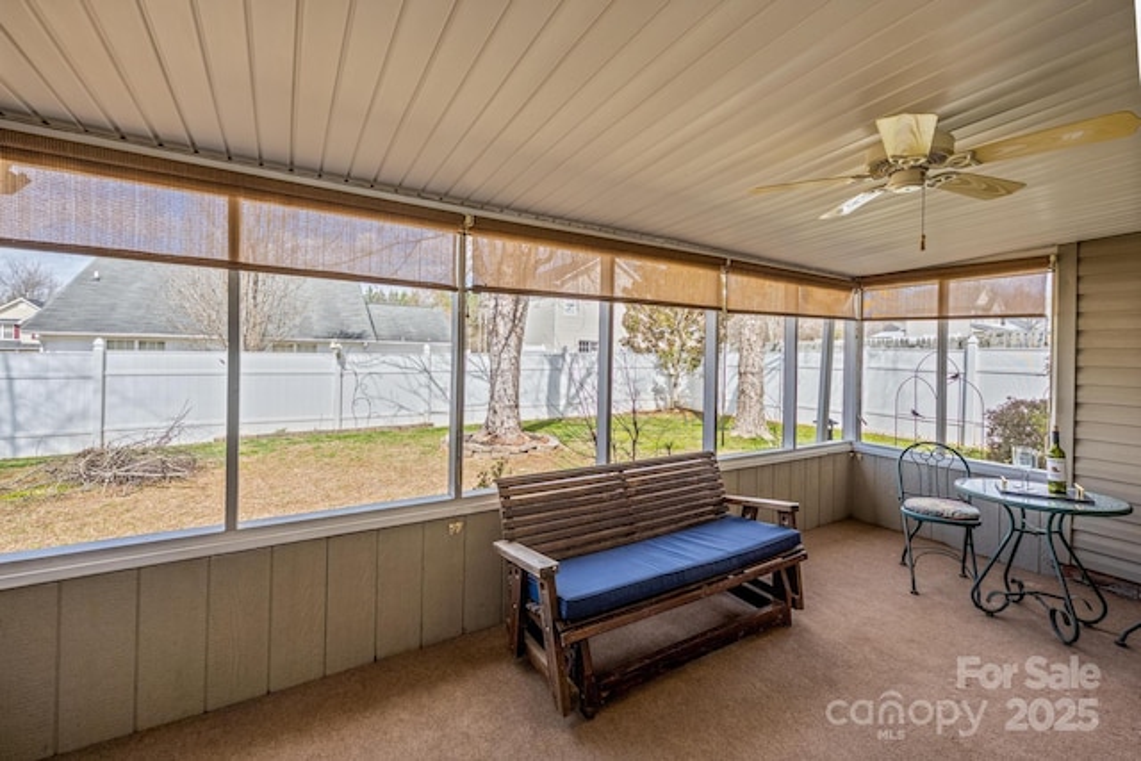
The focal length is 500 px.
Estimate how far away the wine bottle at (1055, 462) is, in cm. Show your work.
Endpoints: (1055, 428), (1057, 495)
Physical size ~ 39.2 cm
Size in the image = sqrt((1057 - 1055)**2 + (495 - 428)**2) = 67 px
Depth = focal length * physical size / size in the image = 500 * 39.2 / 67 = 292.5 cm
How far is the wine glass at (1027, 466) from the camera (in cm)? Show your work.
Endpoints: (1026, 445), (1026, 482)
Physical size ~ 24.4 cm
Size in the image = 482 - 445 = 37 px
Depth = focal length * physical size / size in the image = 500 * 24.4 / 37 = 329.7 cm
